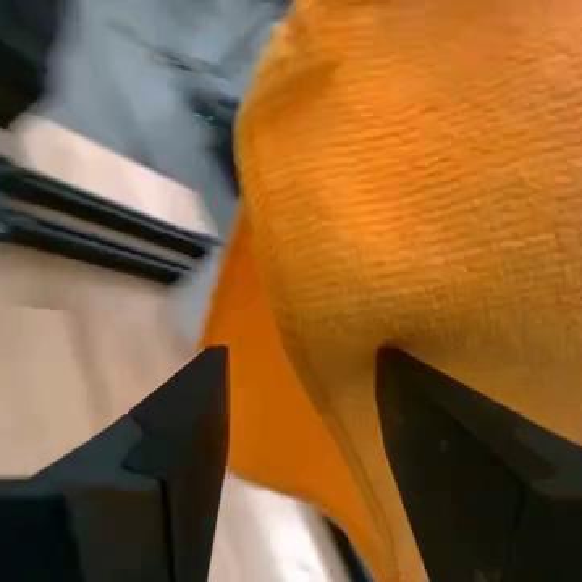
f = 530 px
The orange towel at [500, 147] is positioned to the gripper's right.
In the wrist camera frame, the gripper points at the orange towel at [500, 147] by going up.
